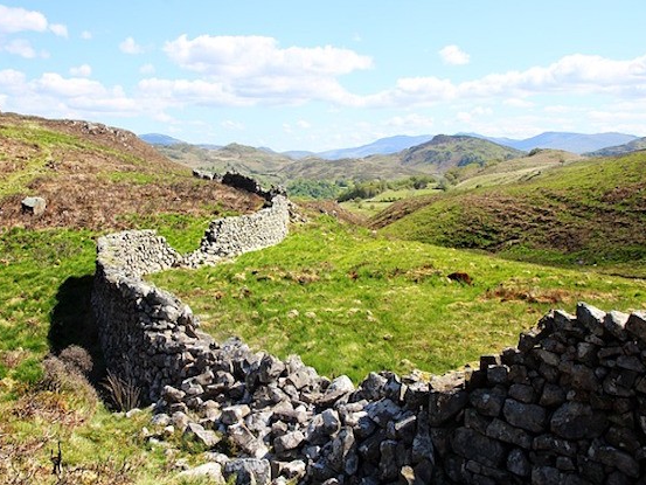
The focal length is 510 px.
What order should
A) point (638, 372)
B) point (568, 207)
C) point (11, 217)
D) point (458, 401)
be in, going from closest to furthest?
point (638, 372)
point (458, 401)
point (11, 217)
point (568, 207)

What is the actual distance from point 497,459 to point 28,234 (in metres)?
34.2

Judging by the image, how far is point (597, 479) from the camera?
7588 mm

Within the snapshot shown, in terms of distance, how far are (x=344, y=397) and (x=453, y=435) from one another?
9.41ft

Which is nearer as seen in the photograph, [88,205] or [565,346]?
[565,346]

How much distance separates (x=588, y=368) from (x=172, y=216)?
3819cm

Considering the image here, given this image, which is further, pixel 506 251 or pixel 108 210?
pixel 506 251

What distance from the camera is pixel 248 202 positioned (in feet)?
165

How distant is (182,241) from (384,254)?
1433 cm

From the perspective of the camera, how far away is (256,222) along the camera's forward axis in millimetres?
38604

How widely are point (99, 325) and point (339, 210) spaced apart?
60303 millimetres

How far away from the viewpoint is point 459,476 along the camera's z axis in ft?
28.4

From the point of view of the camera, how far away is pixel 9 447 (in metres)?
8.25

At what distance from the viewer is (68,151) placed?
64513mm

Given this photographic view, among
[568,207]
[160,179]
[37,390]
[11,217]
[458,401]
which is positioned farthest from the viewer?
[568,207]

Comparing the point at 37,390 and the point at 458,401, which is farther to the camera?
the point at 37,390

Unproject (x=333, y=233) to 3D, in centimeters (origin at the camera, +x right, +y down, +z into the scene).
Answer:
(93, -84, 4610)

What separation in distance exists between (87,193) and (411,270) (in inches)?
1220

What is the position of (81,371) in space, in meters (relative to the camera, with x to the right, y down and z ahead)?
(-7.58, 4.03, 15.88)

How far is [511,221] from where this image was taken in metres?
77.8

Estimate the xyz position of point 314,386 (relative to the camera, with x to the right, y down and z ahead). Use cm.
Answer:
(-20, 340, 1213)

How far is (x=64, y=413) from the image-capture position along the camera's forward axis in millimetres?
11079

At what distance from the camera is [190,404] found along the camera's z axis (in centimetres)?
1203
